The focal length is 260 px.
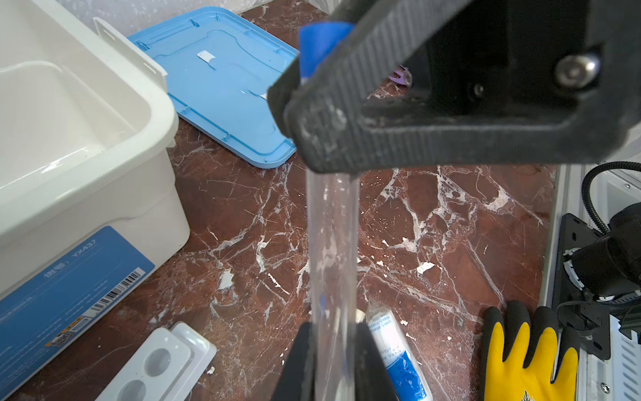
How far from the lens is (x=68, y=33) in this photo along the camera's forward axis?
0.197 meters

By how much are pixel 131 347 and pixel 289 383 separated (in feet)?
0.863

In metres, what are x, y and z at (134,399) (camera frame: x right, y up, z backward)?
(-0.133, -0.134, -0.203)

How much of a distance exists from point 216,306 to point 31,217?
0.593 ft

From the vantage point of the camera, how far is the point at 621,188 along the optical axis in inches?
18.57

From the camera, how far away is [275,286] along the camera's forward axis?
30.0cm

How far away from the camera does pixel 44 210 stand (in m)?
0.134

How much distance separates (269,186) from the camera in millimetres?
362

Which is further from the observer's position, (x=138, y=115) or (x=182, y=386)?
(x=182, y=386)

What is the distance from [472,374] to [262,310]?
24.0 centimetres

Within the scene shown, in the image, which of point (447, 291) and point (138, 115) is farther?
point (447, 291)

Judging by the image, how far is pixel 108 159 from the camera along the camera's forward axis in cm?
15.0

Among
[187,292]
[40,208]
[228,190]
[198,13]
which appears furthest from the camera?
[198,13]

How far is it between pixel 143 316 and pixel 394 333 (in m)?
0.246

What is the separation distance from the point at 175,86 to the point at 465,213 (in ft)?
1.602

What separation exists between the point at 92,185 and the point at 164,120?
0.051 m

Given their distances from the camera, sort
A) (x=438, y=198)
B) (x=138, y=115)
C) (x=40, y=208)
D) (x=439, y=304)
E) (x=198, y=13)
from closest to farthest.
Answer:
(x=40, y=208) → (x=138, y=115) → (x=439, y=304) → (x=438, y=198) → (x=198, y=13)

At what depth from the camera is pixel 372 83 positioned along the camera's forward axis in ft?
0.182

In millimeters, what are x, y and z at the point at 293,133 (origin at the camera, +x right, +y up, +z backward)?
(-6, 15, -60)

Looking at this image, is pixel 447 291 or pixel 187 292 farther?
pixel 447 291

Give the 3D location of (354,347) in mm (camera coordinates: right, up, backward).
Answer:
(12, -46, -88)

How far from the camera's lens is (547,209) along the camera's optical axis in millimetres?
420

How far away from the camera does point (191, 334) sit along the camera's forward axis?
0.257 metres
